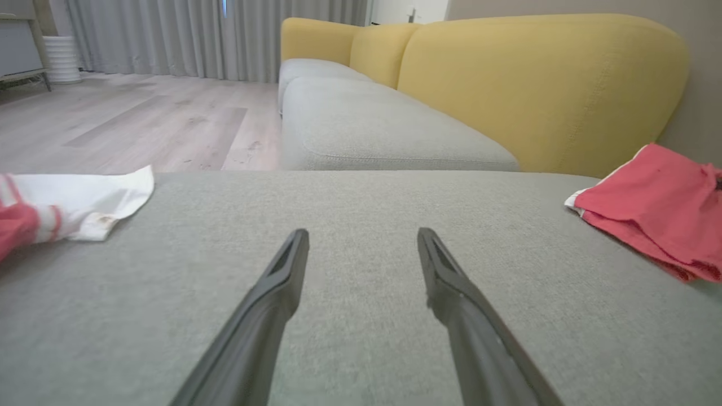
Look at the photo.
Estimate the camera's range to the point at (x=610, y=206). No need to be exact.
About 299 millimeters from the camera.
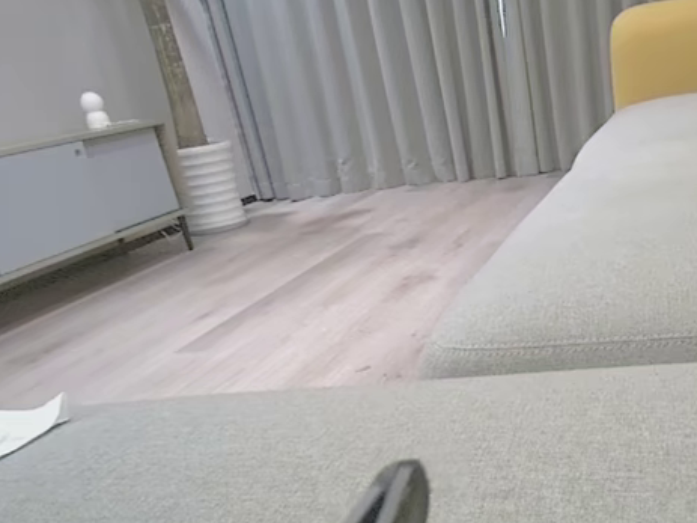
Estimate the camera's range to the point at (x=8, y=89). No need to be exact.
About 3170 millimeters from the camera.
